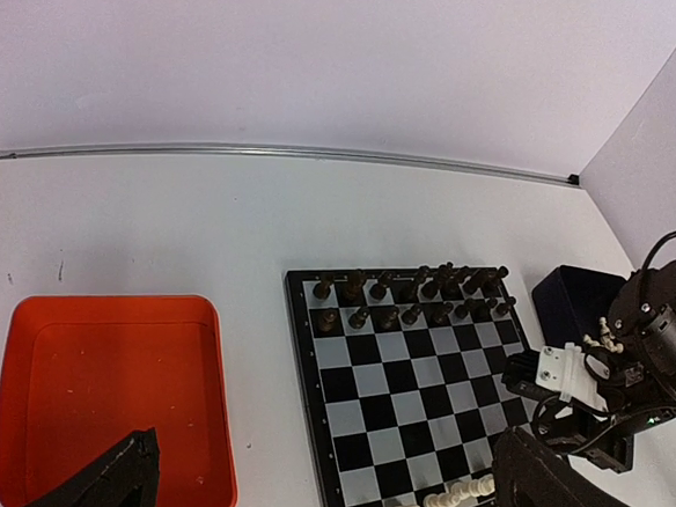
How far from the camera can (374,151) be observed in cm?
62.7

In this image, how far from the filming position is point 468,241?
21.08 inches

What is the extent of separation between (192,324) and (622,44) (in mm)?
798

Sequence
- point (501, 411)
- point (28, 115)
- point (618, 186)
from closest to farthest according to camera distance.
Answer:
point (501, 411), point (28, 115), point (618, 186)

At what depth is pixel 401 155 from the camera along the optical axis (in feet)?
2.101

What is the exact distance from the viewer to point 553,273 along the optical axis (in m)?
0.474

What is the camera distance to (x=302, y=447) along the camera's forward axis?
0.316m

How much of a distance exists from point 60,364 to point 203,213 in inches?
9.13

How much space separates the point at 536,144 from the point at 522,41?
10.03 inches

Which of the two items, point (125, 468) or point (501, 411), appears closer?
point (125, 468)

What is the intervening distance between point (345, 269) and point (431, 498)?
0.822ft

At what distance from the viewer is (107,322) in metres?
0.323

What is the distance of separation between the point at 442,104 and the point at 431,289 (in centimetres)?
31.6

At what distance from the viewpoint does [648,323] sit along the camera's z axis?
19.0cm

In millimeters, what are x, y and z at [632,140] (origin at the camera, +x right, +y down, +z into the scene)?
(634, -242, 660)

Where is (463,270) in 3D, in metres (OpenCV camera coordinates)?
(0.144, 0.019, 0.435)

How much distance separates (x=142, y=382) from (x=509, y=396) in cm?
37.2

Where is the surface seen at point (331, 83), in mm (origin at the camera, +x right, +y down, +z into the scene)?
(-8, -232, 505)

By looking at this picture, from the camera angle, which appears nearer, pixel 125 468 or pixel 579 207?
pixel 125 468

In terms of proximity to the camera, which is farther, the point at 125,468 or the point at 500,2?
the point at 500,2

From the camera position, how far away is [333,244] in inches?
18.29

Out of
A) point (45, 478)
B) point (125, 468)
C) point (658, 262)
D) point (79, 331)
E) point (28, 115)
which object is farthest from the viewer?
point (658, 262)

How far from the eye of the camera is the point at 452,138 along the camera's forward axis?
25.20 inches
